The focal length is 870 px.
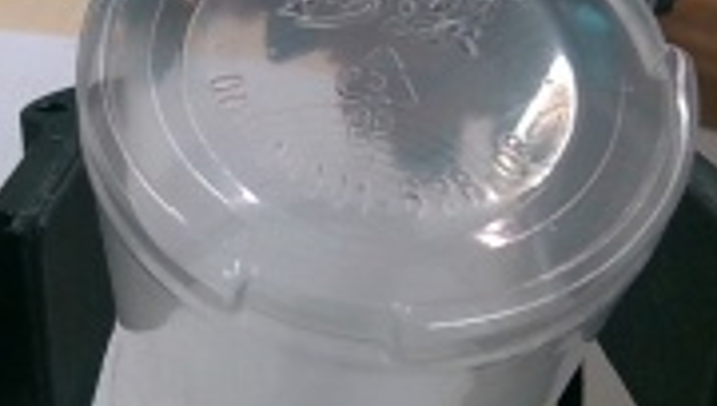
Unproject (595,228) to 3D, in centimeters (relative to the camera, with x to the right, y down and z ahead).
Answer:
(1.9, 0.2, 7.5)

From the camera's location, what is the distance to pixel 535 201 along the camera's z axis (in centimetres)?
7.6

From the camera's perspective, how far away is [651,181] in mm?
76

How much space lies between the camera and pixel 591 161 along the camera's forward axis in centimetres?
7.6

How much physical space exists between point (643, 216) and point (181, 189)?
3.9 centimetres

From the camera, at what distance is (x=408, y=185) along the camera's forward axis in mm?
76

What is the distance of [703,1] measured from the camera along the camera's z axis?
1.174 feet

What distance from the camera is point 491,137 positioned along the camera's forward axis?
7.8 cm

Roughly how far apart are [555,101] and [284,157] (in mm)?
25

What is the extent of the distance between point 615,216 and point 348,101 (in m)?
0.03

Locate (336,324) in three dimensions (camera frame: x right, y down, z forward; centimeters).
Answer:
(-0.2, 0.9, 7.0)

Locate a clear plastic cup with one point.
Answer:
(388, 201)

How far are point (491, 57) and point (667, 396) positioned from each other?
0.132ft

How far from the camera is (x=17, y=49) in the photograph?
519mm

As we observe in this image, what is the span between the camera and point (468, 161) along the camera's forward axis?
0.08 meters
